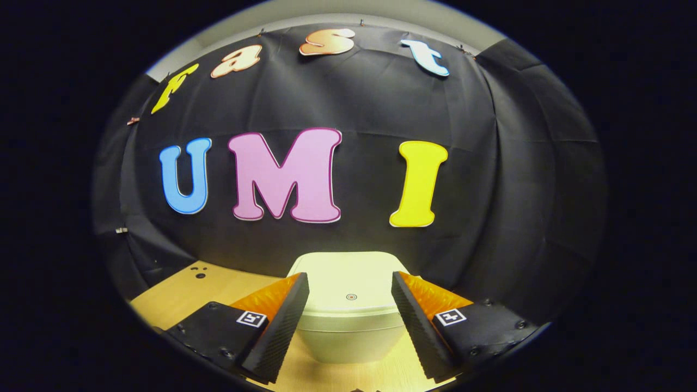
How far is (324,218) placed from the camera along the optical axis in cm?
52.0

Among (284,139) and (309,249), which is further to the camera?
(309,249)

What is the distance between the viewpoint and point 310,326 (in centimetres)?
16.6

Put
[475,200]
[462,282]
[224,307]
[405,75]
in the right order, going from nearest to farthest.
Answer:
[224,307] < [405,75] < [475,200] < [462,282]

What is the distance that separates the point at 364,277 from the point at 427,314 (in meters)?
0.191

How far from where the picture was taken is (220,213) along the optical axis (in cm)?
49.3

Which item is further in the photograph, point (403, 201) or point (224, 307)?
point (403, 201)

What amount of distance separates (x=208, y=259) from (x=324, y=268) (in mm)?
759

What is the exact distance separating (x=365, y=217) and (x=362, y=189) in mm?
98

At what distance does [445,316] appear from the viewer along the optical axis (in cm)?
6.0

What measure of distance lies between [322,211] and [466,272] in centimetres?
68.6

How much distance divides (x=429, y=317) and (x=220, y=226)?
0.678m

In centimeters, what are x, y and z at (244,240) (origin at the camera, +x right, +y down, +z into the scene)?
(-37.7, 16.1, 54.3)

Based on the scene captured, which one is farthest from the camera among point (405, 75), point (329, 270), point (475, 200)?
point (475, 200)

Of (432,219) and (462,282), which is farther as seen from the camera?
(462,282)

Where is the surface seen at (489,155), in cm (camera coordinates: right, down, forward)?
(52.5, -19.6, 47.3)

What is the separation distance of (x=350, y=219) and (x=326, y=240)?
113 mm

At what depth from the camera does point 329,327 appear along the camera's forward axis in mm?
166

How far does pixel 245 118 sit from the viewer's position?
1.361 ft

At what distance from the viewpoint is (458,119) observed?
44.3cm

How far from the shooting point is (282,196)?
0.489 meters

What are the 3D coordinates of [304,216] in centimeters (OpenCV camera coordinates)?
(-13.1, 5.0, 51.5)

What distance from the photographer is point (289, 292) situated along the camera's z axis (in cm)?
10.6
